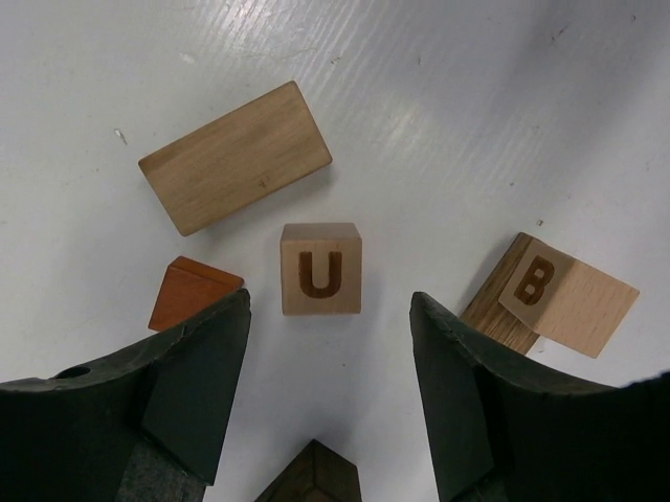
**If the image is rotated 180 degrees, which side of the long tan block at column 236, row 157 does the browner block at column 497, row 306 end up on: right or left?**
Left.

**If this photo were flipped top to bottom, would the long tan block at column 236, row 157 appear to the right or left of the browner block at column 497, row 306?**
Left.

